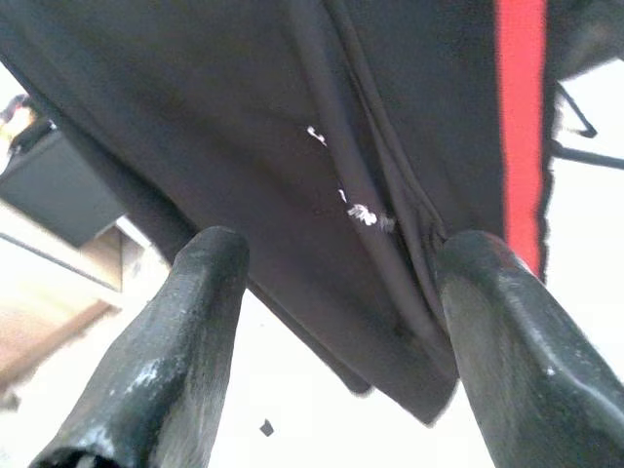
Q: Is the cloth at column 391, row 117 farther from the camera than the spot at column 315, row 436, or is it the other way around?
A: the spot at column 315, row 436
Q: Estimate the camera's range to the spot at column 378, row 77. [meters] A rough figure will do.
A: 0.14 m
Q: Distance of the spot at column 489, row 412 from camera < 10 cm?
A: yes
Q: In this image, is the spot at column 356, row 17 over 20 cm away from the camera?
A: no
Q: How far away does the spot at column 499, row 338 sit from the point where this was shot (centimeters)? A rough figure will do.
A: 7 cm
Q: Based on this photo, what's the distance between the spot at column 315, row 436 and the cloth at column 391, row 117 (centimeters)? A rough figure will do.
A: 84 cm
